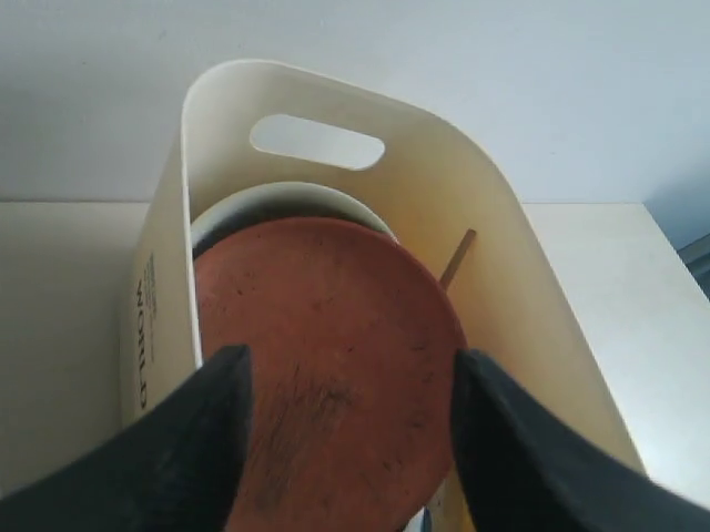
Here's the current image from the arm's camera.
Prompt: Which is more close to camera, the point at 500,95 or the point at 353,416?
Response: The point at 353,416 is closest.

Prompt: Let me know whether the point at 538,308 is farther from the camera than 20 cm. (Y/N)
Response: Y

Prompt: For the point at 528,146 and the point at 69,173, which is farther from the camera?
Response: The point at 528,146 is farther.

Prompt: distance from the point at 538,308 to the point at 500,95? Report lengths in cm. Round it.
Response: Around 17 cm.

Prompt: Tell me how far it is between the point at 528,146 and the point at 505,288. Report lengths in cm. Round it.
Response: About 22 cm.

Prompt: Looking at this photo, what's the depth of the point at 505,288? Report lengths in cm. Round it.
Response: Maybe 28 cm.

